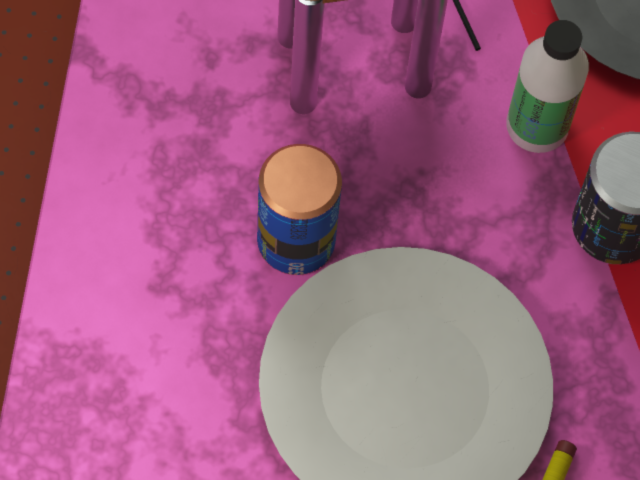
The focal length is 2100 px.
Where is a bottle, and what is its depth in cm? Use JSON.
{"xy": [548, 88], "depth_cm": 170.8}
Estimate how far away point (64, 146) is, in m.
1.797
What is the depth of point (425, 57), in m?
1.760
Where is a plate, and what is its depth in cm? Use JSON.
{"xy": [405, 373], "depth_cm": 172.2}
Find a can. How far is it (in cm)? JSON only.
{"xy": [298, 208], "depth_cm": 164.8}
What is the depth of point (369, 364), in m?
1.724
